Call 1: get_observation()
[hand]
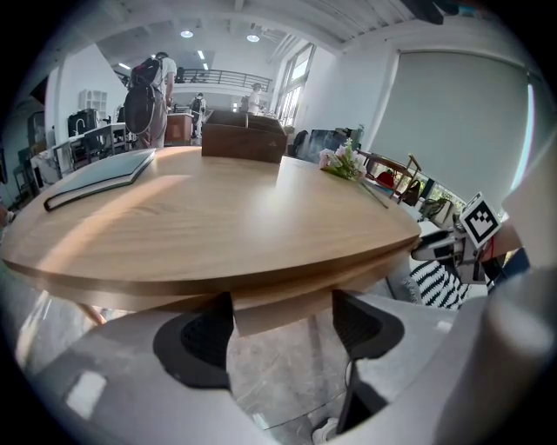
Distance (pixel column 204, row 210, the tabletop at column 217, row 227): 0.023 m
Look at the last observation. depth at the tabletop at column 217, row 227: 0.079 m
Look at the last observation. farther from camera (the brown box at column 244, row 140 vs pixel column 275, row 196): the brown box at column 244, row 140
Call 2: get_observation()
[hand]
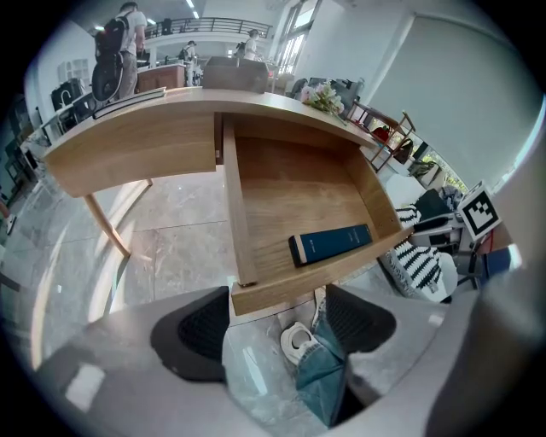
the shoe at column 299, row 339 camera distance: 0.315 m
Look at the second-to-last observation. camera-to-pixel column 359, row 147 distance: 1.376 m
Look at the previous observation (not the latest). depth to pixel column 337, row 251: 0.096 m
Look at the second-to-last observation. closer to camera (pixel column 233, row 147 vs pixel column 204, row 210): pixel column 204, row 210
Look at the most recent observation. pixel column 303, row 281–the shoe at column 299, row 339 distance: 0.381 m
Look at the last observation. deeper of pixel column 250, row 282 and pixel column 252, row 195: pixel column 252, row 195
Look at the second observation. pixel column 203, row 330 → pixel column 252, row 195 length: 0.180 m
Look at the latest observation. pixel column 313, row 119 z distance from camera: 0.167 m
